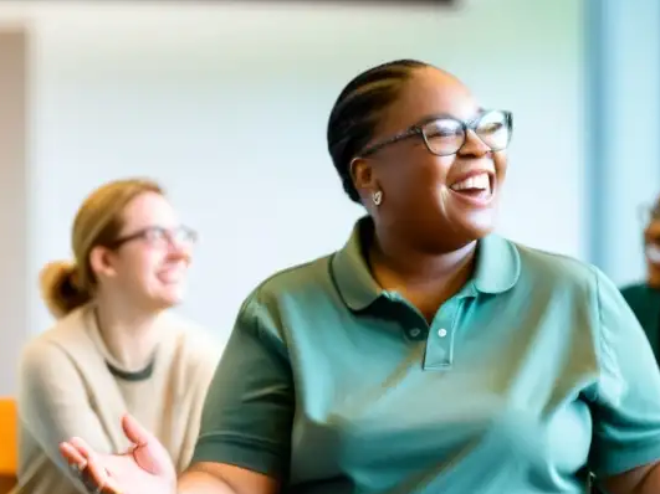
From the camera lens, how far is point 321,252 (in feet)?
25.3

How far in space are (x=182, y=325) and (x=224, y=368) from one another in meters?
1.12

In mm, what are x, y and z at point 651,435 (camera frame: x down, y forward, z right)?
(243, 2135, 416)

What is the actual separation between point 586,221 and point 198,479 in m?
5.84

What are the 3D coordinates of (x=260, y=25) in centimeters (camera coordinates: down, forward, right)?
(-100, 764, -31)

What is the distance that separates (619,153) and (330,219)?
1.35m

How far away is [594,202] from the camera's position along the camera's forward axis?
7.69 m

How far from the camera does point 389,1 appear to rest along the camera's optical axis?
7314 millimetres

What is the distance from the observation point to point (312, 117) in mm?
7713

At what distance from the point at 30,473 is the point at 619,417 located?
1.32 meters

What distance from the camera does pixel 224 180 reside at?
25.1ft

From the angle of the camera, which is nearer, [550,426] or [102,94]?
[550,426]

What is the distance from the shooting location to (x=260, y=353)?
2175 millimetres

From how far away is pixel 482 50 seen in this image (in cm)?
765

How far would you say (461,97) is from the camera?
7.20ft

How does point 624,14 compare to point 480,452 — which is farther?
point 624,14

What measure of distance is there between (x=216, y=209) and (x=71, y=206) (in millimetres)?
650

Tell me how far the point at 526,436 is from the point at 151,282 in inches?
51.6

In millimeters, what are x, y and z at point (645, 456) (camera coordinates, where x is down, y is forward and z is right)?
(269, 2128, 406)

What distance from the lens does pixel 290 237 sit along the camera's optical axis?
301 inches

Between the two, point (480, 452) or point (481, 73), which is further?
point (481, 73)
